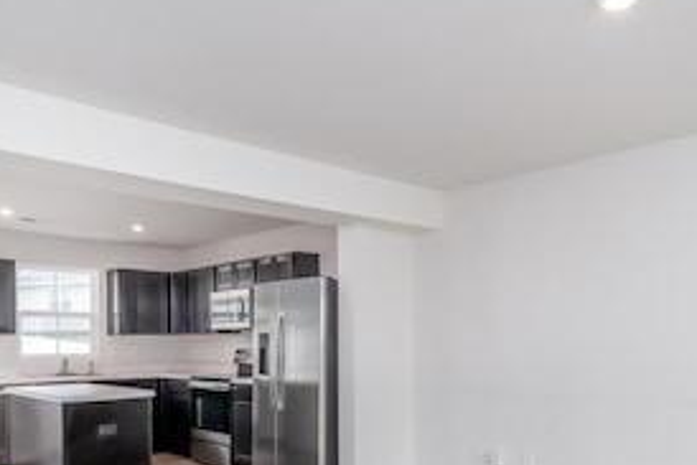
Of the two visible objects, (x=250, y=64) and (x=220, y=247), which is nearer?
(x=250, y=64)

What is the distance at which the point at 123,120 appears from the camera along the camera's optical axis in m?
3.61

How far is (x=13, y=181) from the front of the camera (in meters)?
4.95

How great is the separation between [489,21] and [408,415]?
11.7 feet

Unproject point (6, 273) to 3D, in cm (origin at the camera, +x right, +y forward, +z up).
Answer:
(-367, 677, -48)

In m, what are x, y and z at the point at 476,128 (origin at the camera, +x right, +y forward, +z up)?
(0.75, 3.90, 0.57)

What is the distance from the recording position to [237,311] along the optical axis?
702 cm

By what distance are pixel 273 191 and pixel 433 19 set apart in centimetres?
187

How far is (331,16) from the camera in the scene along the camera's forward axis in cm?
265

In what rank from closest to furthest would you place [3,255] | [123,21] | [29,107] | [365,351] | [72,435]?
[123,21] → [29,107] → [72,435] → [365,351] → [3,255]

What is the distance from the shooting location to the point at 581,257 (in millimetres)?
4497

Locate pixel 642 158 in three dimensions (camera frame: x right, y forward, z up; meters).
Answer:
(1.91, 4.30, 0.43)

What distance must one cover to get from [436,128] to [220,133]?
4.19 ft

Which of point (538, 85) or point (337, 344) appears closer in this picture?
point (538, 85)

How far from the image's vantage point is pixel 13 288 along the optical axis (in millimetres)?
6816

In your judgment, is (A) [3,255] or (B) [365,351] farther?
(A) [3,255]

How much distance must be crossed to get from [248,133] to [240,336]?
165 inches

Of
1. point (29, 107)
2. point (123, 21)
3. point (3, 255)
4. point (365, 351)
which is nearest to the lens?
point (123, 21)

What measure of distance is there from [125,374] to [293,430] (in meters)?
3.12

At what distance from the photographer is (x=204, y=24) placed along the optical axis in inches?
106

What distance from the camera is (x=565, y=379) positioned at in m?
4.44

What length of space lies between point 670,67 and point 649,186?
130 cm

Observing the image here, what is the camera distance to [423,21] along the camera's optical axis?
8.81ft
